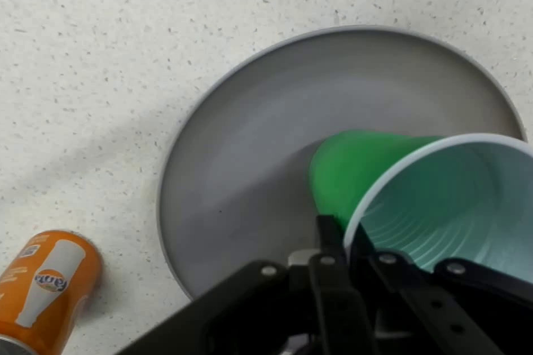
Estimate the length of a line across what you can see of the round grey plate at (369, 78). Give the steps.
Real span ≈ 22.4 cm
Opposite edges: (158, 217), (467, 56)
Span in the image = sqrt((467 - 158)^2 + (217 - 56)^2) = 348 px
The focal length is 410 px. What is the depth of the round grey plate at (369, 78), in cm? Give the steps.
Depth = focal length * real span / span in the image = 410 * 22.4 / 348 = 26.4 cm
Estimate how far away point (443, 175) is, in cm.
21.3
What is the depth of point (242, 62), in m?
0.24
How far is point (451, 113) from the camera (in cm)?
27.5
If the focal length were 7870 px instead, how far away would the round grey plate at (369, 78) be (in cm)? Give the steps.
Depth = focal length * real span / span in the image = 7870 * 22.4 / 348 = 506.6 cm
